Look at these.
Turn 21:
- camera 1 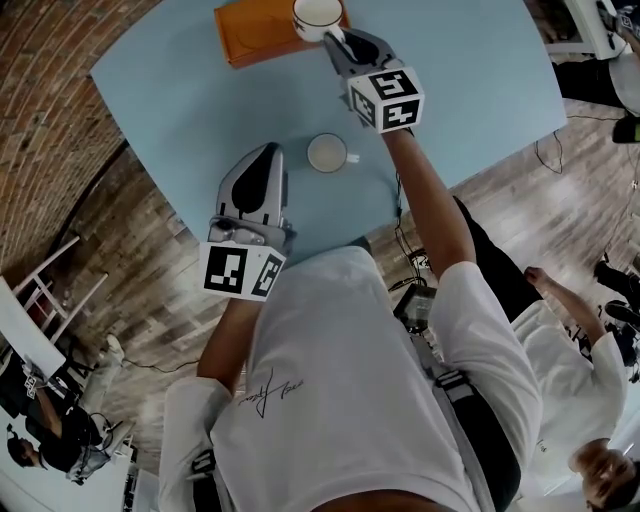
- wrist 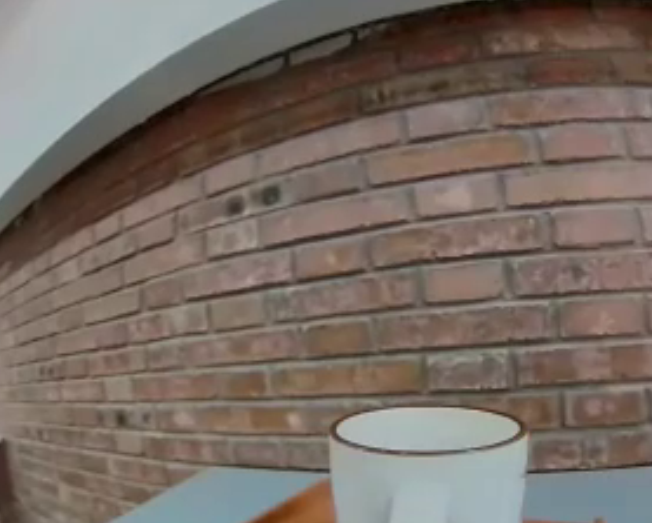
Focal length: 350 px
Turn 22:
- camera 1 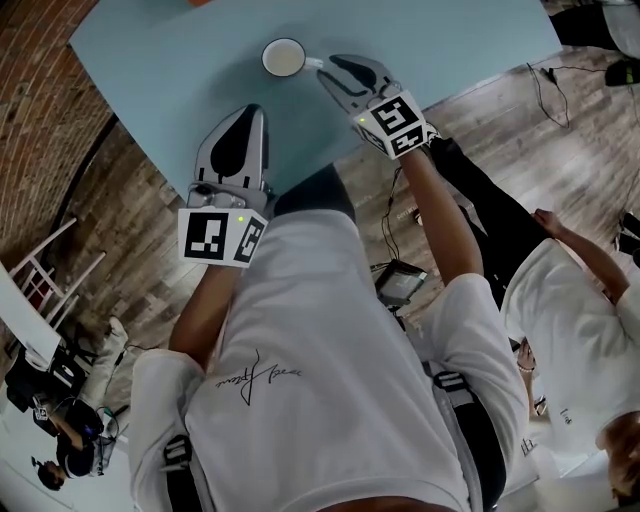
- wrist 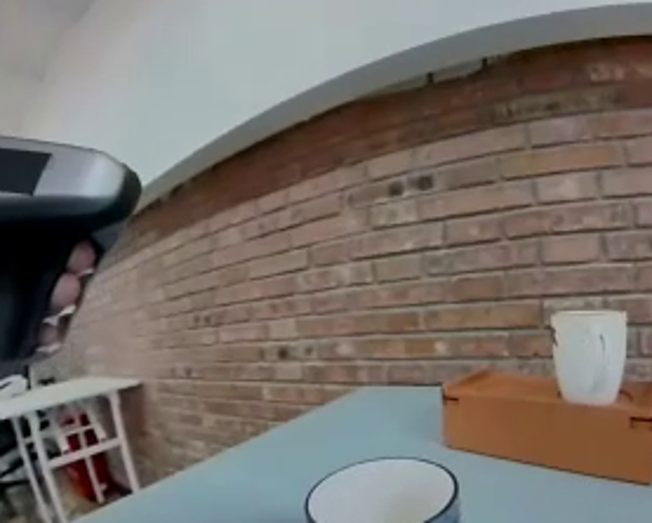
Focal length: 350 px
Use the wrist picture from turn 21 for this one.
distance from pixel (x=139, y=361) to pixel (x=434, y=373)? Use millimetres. 579 mm
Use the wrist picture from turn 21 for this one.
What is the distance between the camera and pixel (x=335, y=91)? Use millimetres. It's roughly 559 mm from the lens.
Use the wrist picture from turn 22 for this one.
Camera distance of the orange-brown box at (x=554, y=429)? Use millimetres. The depth is 265 mm.
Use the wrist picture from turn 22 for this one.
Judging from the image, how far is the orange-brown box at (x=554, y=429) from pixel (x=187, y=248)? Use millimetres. Estimated: 1243 mm.
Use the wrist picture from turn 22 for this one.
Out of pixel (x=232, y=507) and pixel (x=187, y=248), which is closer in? Pixel (x=232, y=507) is nearer the lens.
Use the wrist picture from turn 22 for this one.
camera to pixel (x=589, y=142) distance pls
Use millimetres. Approximately 547 mm.
